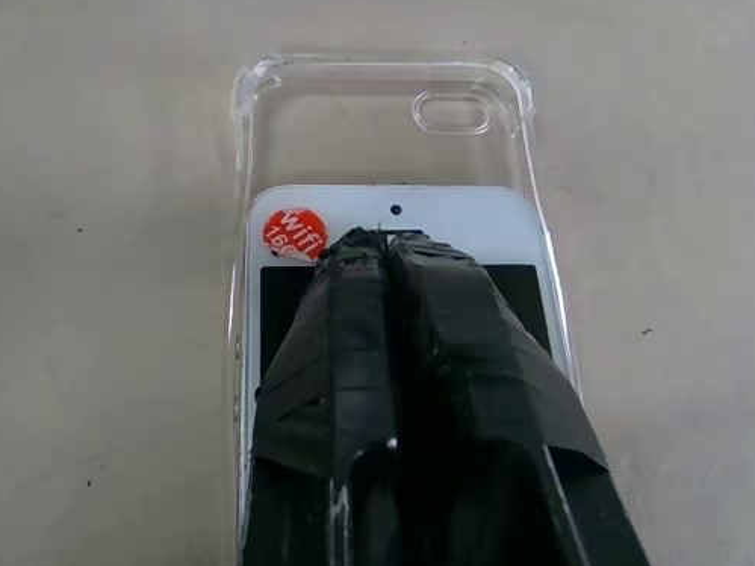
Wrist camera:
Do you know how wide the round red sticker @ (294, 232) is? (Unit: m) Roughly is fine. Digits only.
0.01
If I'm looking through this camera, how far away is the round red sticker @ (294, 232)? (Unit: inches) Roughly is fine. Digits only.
4
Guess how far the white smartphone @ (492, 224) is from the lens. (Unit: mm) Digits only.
108
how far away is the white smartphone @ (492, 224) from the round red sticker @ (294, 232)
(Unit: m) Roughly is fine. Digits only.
0.04
